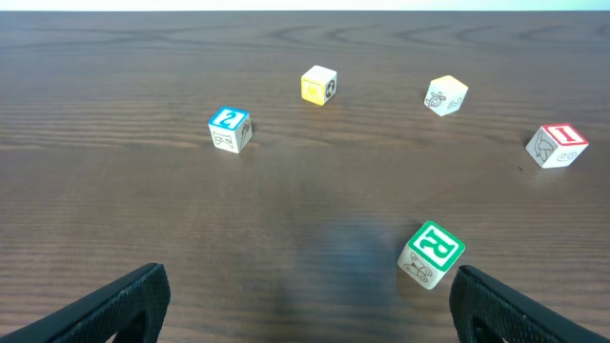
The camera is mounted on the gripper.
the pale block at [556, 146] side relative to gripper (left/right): right
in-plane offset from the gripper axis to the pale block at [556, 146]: right 23 cm and down 3 cm
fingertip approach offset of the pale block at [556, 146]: 19 cm
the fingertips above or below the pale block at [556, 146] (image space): below
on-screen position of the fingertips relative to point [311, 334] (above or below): above
